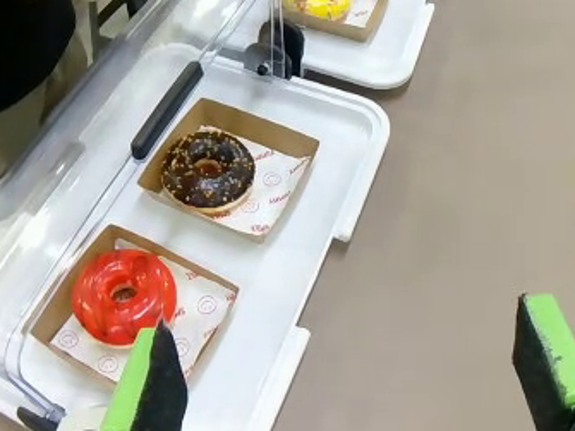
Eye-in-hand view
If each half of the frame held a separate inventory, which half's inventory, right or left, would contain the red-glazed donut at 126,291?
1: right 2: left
2

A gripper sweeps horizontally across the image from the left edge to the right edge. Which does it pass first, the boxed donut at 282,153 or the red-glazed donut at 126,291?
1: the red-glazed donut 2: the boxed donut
1

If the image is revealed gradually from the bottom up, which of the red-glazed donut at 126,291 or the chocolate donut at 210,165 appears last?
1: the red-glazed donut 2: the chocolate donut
2

